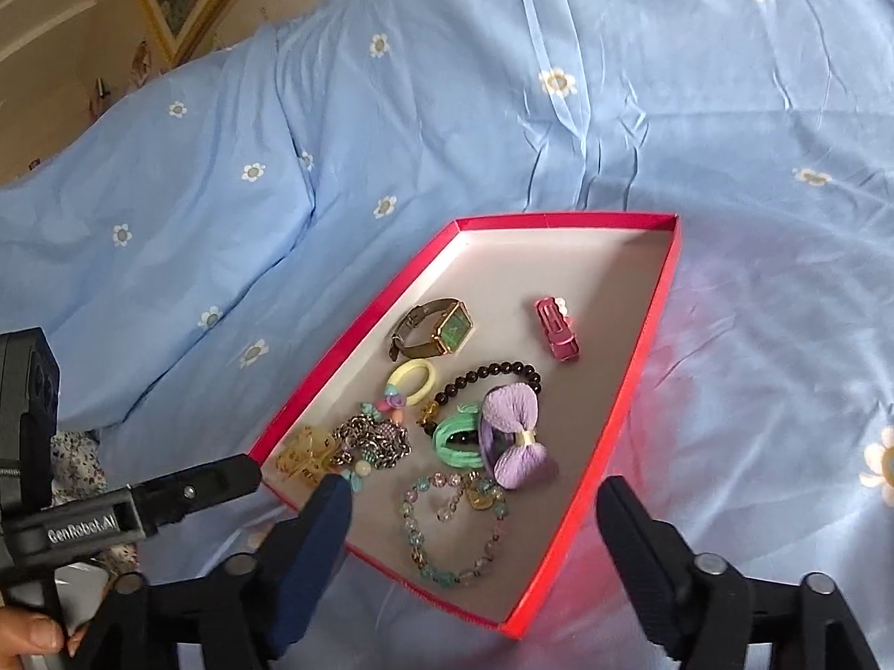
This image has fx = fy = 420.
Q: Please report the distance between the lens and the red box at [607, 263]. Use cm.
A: 29.7 centimeters
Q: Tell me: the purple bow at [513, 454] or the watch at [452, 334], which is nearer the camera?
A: the purple bow
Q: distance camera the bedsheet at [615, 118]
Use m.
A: 0.421 meters
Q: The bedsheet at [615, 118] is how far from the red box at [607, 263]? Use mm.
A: 267 millimeters
